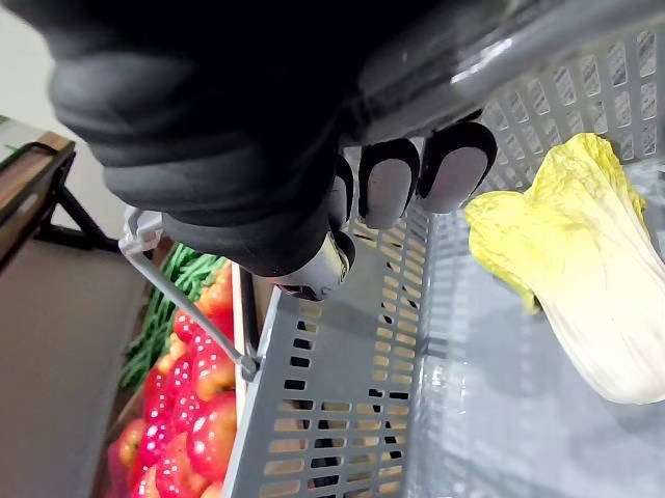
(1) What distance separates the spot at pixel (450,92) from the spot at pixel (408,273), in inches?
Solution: 9.8
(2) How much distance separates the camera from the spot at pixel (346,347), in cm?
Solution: 23.5
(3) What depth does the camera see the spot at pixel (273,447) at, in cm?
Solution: 18.7
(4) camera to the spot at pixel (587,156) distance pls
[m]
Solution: 0.195
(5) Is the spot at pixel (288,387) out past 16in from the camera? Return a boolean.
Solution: false
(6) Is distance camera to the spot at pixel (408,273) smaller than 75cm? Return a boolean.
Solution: true
